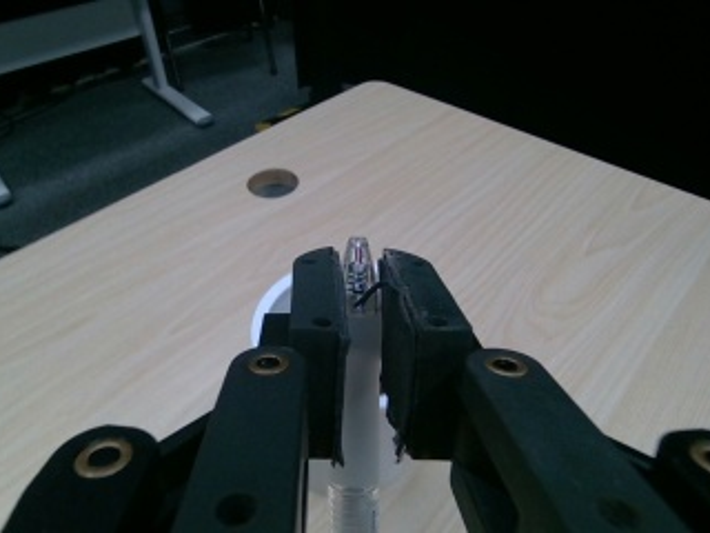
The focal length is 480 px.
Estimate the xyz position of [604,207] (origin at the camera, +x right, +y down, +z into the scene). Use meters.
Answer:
(0.225, -0.053, 0.453)

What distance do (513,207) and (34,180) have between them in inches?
66.44

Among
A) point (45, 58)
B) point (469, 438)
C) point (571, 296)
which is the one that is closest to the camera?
point (469, 438)

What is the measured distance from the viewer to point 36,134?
1.79 meters

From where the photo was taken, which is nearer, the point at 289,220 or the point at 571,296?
the point at 571,296

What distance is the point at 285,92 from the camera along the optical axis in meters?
2.08

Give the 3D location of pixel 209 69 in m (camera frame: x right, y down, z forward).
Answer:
(-0.698, -0.941, 2.255)

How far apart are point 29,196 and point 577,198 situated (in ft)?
5.41

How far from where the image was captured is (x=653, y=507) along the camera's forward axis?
5.1 cm

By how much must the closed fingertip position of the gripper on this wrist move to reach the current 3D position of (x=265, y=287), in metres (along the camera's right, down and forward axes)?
(-0.070, 0.009, 0.252)

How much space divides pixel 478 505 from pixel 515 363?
21mm

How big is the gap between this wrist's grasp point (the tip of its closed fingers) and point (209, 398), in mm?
217

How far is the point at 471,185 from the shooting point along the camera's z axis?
1.550 feet

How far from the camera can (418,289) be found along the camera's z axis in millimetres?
91

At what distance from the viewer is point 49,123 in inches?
72.98

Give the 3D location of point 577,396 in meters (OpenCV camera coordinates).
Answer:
(0.137, 0.080, 0.307)

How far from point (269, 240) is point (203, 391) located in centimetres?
15.0

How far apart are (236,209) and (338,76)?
1.23 metres

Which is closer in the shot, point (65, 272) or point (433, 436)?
point (433, 436)

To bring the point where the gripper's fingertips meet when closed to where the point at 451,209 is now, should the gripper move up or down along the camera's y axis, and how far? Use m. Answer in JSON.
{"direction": "up", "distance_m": 0.059}

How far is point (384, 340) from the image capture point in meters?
0.10

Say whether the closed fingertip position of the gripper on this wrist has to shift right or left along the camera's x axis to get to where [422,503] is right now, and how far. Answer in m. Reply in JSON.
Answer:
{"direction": "right", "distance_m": 0.035}

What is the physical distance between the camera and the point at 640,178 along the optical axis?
0.49 meters

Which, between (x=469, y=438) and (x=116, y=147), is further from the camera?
(x=116, y=147)

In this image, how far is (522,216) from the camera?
438 millimetres

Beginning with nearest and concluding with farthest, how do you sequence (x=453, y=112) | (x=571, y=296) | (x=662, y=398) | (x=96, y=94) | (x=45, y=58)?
(x=662, y=398) → (x=571, y=296) → (x=453, y=112) → (x=45, y=58) → (x=96, y=94)

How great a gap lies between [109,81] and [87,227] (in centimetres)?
212.5
